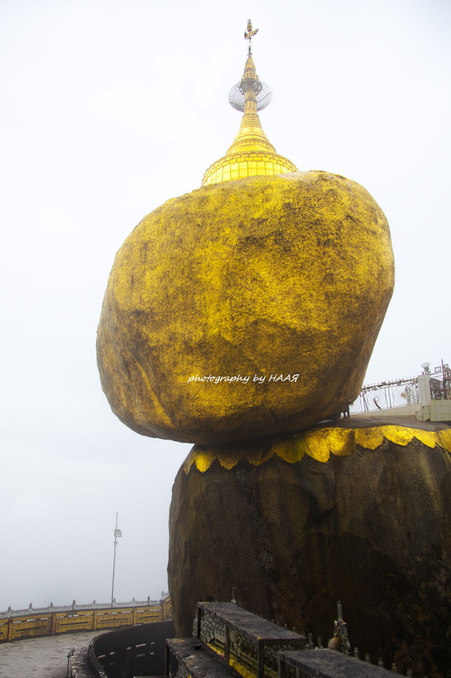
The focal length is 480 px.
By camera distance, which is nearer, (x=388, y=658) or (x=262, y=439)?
(x=388, y=658)

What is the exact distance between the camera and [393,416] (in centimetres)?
962

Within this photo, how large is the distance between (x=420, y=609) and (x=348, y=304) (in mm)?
4535

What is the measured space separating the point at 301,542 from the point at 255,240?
188 inches

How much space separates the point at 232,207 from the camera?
26.9 feet

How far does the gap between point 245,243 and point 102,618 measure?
636 inches

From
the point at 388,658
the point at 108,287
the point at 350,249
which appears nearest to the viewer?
the point at 388,658

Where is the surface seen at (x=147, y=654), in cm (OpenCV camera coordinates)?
(-234, 948, 1449)

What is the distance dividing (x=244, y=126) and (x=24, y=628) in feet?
60.8

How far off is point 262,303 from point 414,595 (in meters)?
4.77

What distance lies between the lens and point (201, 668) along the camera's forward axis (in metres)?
4.99

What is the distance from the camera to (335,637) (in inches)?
211

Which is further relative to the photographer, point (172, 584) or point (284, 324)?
point (172, 584)

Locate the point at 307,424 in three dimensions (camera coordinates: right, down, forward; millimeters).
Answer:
(1388, 1432, 8117)

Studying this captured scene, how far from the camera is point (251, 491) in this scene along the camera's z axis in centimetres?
794

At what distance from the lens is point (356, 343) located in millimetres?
7922

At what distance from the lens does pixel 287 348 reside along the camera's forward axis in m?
7.47

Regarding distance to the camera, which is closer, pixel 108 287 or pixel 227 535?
pixel 227 535

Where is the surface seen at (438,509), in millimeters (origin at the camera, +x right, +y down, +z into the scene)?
(3257, 2609, 7379)

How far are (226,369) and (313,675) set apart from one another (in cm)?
467

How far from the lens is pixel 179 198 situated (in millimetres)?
8773

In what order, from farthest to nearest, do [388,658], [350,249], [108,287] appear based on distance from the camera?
[108,287], [350,249], [388,658]

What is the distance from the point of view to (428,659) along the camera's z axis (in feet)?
21.7
